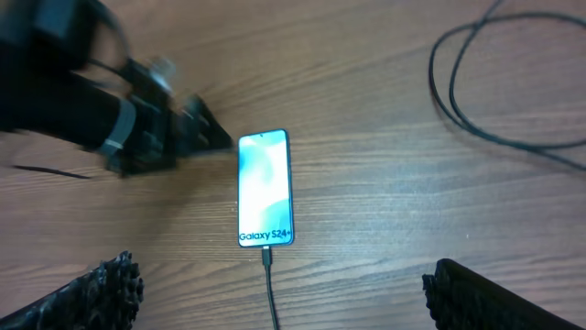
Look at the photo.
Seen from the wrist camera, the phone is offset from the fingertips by 3.4 cm left.
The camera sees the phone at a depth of 39.6 cm.
